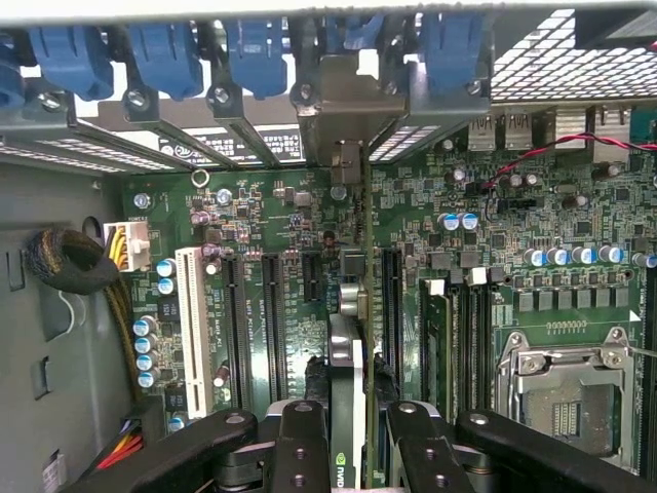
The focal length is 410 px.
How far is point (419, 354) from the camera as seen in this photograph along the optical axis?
0.216 m

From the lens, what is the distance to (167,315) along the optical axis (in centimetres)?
20.8

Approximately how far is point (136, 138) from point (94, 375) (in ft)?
0.398

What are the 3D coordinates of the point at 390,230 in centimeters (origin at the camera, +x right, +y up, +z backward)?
(3.3, 1.1, -21.0)

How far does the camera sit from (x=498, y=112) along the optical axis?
0.595ft

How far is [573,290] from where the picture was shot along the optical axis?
213 mm

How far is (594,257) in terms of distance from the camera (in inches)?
8.29

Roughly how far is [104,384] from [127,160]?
0.109 metres

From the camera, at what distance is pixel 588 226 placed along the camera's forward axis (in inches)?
8.33

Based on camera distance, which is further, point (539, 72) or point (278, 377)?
point (278, 377)

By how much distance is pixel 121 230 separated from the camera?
0.602 ft

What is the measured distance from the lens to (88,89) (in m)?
0.088

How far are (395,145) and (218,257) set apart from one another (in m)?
0.106

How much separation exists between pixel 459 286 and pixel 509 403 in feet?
0.211

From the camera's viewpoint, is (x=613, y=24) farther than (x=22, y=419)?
No

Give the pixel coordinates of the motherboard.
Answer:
(576, 276)

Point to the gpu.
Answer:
(346,348)

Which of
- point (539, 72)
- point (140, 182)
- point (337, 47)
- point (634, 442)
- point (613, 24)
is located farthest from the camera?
point (634, 442)

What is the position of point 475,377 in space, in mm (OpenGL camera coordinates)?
(80, -68, -217)
